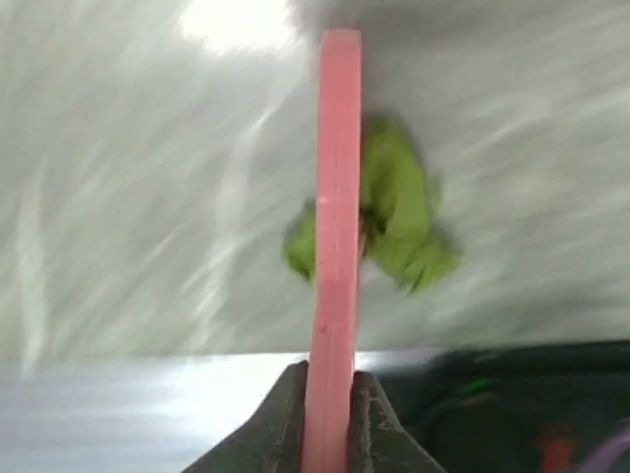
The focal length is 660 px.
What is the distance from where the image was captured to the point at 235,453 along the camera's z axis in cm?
9.2

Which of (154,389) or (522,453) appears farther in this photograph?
(154,389)

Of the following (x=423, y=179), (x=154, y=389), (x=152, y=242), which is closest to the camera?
(x=423, y=179)

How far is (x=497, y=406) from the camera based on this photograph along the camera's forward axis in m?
0.315

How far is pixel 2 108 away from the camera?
0.850 ft

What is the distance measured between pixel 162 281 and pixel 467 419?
0.157 m

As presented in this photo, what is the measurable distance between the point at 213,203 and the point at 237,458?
0.644 feet

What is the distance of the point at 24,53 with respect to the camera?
247mm

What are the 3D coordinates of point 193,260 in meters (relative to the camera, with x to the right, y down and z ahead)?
(-0.053, 0.011, 0.294)

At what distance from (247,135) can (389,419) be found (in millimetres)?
173

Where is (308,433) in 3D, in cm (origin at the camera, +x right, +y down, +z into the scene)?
(-0.1, 3.0, 10.0)

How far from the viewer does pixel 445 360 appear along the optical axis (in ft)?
1.061

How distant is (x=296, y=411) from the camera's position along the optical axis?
11.0 centimetres

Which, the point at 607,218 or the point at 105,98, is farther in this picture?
the point at 607,218

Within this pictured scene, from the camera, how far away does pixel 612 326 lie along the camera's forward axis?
309 mm

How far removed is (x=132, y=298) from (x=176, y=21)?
127 mm

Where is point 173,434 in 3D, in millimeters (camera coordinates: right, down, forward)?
(-77, 108, 357)

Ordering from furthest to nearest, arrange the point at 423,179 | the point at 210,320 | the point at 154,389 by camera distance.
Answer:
1. the point at 154,389
2. the point at 210,320
3. the point at 423,179

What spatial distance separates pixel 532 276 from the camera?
0.294 meters

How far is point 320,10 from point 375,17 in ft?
0.063

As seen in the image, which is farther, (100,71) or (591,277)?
(591,277)

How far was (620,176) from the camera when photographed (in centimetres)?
26.5

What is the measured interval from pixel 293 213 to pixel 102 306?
10.2 cm
